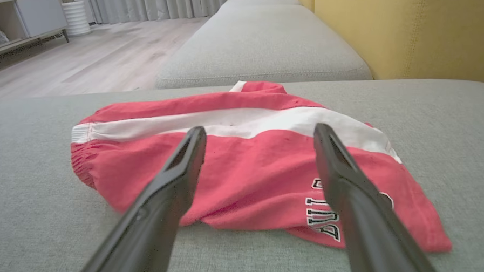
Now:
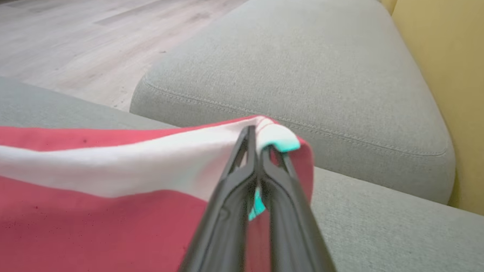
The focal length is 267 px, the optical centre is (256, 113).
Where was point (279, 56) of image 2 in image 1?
[245, 44]
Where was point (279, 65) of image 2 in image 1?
[247, 48]
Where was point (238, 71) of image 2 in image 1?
[222, 57]
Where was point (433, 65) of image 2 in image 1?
[346, 29]
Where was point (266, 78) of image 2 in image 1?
[242, 55]
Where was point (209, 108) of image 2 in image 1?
[212, 81]
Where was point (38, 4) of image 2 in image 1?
out of view
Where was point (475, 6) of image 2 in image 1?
out of view
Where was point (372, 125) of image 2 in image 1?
[315, 62]
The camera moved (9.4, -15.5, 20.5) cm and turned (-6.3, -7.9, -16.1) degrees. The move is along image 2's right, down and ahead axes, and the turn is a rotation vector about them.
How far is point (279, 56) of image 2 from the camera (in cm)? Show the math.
Match in image 1: (245, 44)
Lens distortion: small
Without the rotation = (245, 44) rotated by (6.3, 7.9, 16.1) degrees = (306, 16)
Parallax in y = 16 - 56 = -40 px
Pixels from centre = 16 - 113 = -97 px
Depth = (focal length * move down - pixels from centre * move ahead) / parallax = (267 * (-15.5) - (-97) * 20.5) / (-40) = (-4138.5 - (-1988.5)) / (-40) = -2150 / (-40) = 53.8 cm
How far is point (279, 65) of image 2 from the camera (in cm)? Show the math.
Match in image 1: (247, 48)
Lens distortion: small
Without the rotation = (247, 48) rotated by (6.3, 7.9, 16.1) degrees = (307, 21)
Parallax in y = 21 - 65 = -44 px
Pixels from centre = 21 - 113 = -92 px
Depth = (focal length * move down - pixels from centre * move ahead) / parallax = (267 * (-15.5) - (-92) * 20.5) / (-44) = (-4138.5 - (-1886)) / (-44) = -2252.5 / (-44) = 51.2 cm
